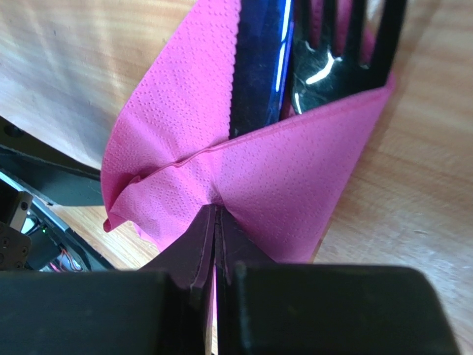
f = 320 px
Align with the napkin seen at (273, 173): left or right?
Answer:
right
do i go right to grab the dark fork seen at (332, 77)? Reply YES or NO.
Answer:
YES
Which way to the blue-black blade seen at (264, 28) from the tool tip, left or right?
Answer:
right
